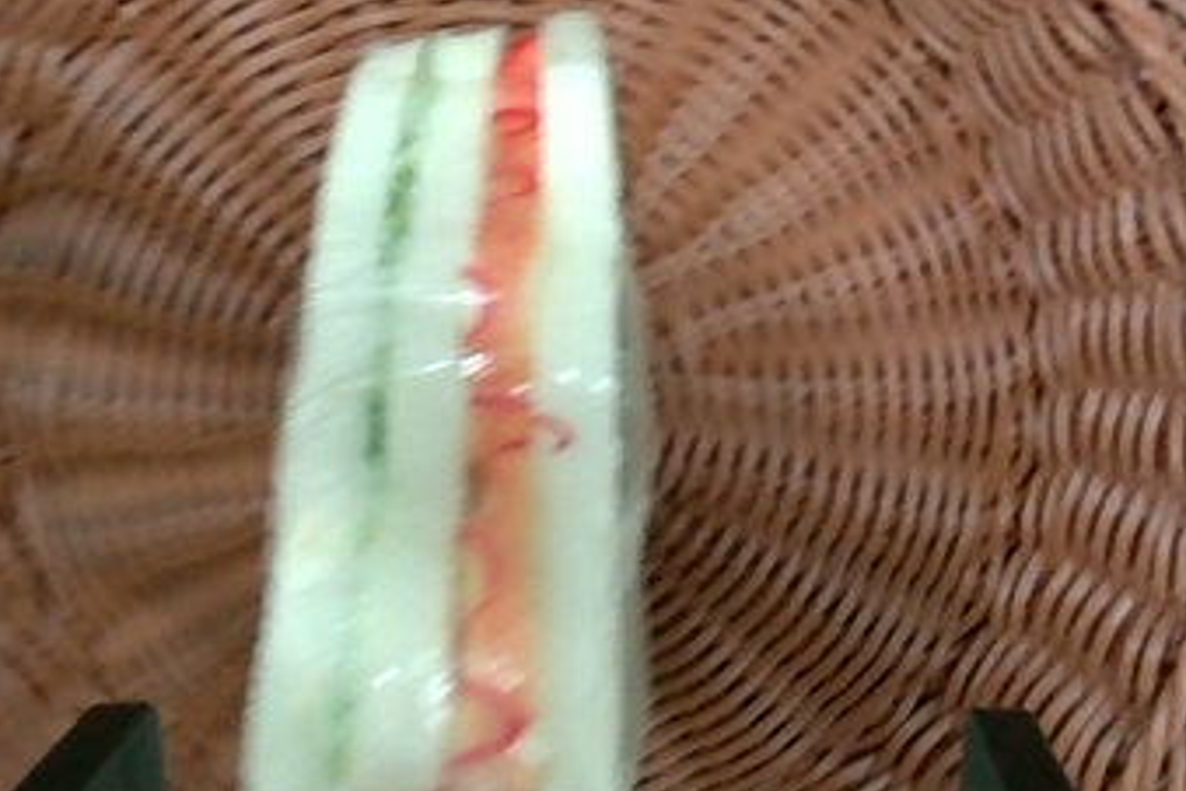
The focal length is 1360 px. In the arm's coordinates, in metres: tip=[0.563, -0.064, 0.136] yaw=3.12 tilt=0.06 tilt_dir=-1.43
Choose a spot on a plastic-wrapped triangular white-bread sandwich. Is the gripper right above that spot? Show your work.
Plastic-wrapped triangular white-bread sandwich: at (449, 505)
Where the gripper would land: (583, 674)
Gap right in the image ≈ -0.019 m
Gap up in the image ≈ 0.020 m
Image right, in the arm's axes = (cos(yaw), sin(yaw)) = (cos(3.12), sin(3.12)) = (-1.000, 0.022)
Image up, in the arm's axes = (-sin(yaw), cos(yaw)) = (-0.022, -1.000)
Move = gap right · image right + gap up · image up = -0.019 · (-1.000, 0.022) + 0.020 · (-0.022, -1.000) = (0.019, -0.020) m
Goal = tip + move = (0.563, -0.064) + (0.019, -0.020) = (0.582, -0.084) m
Distance to move = √(0.019² + (-0.020)²) = 0.028 m
Lined up (within 0.02 m)? 0.028 ≥ 0.02, so no
